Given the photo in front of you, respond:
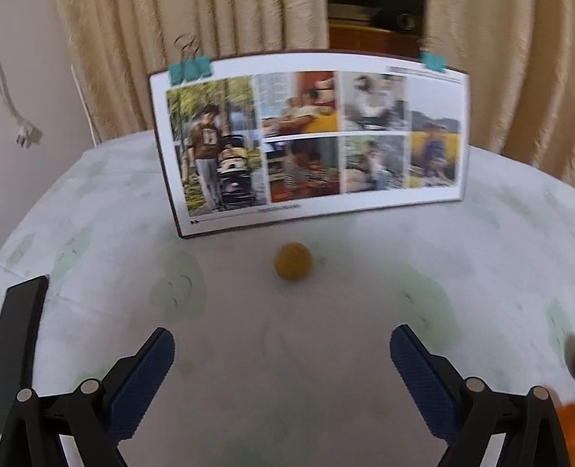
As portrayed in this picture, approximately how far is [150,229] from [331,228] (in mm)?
168

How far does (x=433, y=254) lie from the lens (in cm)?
20.4

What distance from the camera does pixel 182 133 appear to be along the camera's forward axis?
7.34 inches

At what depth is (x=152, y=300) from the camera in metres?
0.179

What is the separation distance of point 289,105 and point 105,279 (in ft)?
0.685

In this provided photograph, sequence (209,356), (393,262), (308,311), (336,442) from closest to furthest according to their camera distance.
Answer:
(336,442)
(209,356)
(308,311)
(393,262)

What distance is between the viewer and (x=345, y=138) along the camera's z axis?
210 mm

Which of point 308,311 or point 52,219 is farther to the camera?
point 52,219

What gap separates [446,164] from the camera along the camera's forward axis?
0.234m

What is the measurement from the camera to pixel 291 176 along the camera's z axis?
0.713 feet

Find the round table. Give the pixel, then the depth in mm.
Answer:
(328, 401), 128 mm

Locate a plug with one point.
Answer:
(27, 133)

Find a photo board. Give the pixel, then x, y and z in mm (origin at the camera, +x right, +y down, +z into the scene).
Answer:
(310, 142), at (19, -73, 207)

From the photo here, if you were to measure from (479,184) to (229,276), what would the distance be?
318 millimetres

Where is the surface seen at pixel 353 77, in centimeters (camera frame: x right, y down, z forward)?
(5.4, -12.7, 18.7)

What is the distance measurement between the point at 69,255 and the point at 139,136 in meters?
0.248

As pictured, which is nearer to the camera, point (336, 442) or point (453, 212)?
point (336, 442)

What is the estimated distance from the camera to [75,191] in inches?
12.05

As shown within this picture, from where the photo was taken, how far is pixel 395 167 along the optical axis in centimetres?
22.8

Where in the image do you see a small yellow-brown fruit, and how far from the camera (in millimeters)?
[293, 260], 180 millimeters

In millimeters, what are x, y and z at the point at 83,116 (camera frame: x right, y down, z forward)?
(-535, -324, 515)
